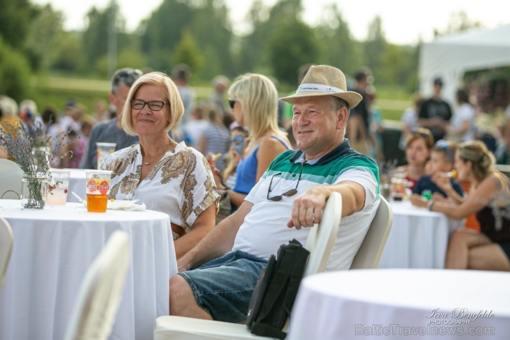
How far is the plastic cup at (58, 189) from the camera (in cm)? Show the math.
Endpoints: (59, 169), (56, 205)
True size ≈ 17.9 cm
Size in pixels = √((59 - 56)² + (205 - 169)²) = 36 px
Focal length ≈ 1540 px
Distance = focal length × true size / size in pixels = 1540 × 17.9 / 36 = 765.7 cm
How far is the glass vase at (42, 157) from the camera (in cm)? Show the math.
Endpoints: (40, 146), (41, 172)
True size ≈ 12.9 cm
Size in pixels = √((41 - 40)² + (172 - 146)²) = 26 px
Distance = focal length × true size / size in pixels = 1540 × 12.9 / 26 = 764.1 cm
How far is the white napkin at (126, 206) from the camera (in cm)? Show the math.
Endpoints: (107, 205), (145, 206)
True size ≈ 18.6 cm
Size in pixels = √((145 - 107)² + (206 - 205)²) = 38 px
Distance = focal length × true size / size in pixels = 1540 × 18.6 / 38 = 753.8 cm
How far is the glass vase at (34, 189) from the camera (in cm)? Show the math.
Endpoints: (34, 175), (34, 208)
True size ≈ 15.8 cm
Size in pixels = 208 - 175 = 33 px
Distance = focal length × true size / size in pixels = 1540 × 15.8 / 33 = 737.3 cm
